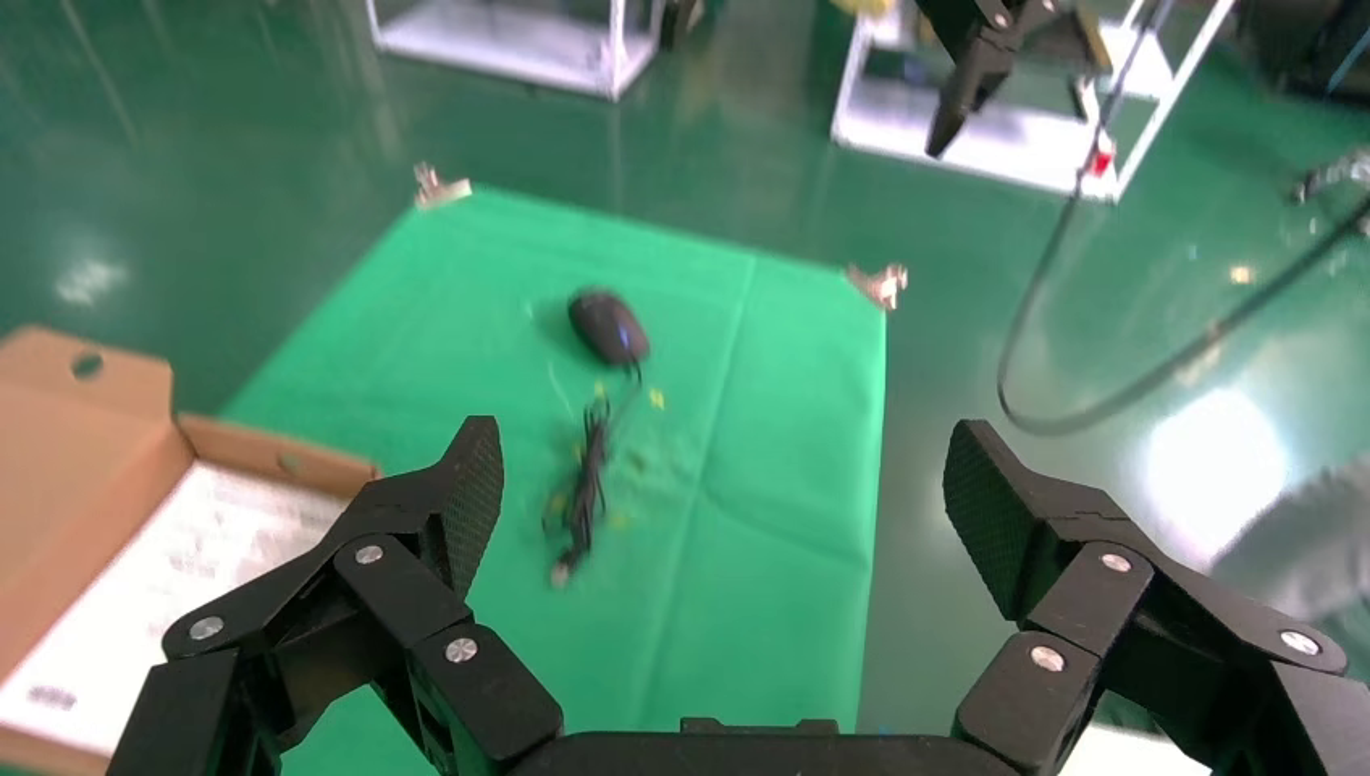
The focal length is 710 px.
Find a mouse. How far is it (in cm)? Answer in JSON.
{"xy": [606, 324], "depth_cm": 73.3}
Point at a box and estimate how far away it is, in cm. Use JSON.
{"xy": [159, 501], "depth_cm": 58.9}
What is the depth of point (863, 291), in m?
0.864
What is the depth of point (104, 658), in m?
0.502
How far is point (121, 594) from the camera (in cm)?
53.7
